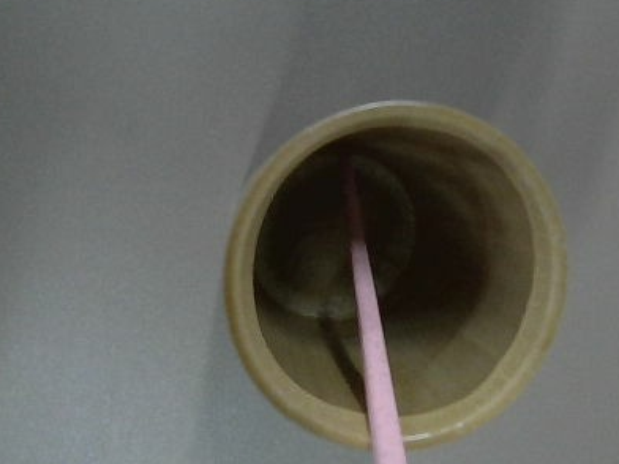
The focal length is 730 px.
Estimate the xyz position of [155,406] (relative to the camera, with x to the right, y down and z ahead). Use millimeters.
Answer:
(-62, 70, 292)

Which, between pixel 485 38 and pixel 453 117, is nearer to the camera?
pixel 453 117

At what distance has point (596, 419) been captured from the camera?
0.312m

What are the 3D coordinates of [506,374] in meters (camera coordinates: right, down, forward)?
(0.047, 0.034, 0.173)

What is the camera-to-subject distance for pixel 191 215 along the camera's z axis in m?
0.287

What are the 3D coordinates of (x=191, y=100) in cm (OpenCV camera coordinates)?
(-4.5, -5.0, 28.4)

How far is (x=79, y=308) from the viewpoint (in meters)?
0.286

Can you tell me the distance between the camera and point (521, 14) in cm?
29.3

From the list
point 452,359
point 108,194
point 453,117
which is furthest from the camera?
point 108,194

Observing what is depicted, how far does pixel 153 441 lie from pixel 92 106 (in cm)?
13.3

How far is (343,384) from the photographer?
19.8cm

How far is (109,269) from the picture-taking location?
286 millimetres

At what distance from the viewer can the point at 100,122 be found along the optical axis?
28.1 cm

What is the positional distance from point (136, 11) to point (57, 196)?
0.075m

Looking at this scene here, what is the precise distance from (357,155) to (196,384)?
112 mm

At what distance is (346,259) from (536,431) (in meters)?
0.115

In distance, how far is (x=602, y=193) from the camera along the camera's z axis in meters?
0.303

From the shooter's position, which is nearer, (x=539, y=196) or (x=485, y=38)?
(x=539, y=196)

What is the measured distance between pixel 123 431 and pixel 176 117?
126mm

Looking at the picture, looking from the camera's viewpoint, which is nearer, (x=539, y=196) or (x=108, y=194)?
(x=539, y=196)

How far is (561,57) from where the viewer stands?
296mm

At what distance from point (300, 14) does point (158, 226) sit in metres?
0.098

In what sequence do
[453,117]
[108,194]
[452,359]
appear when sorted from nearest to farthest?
[453,117] → [452,359] → [108,194]
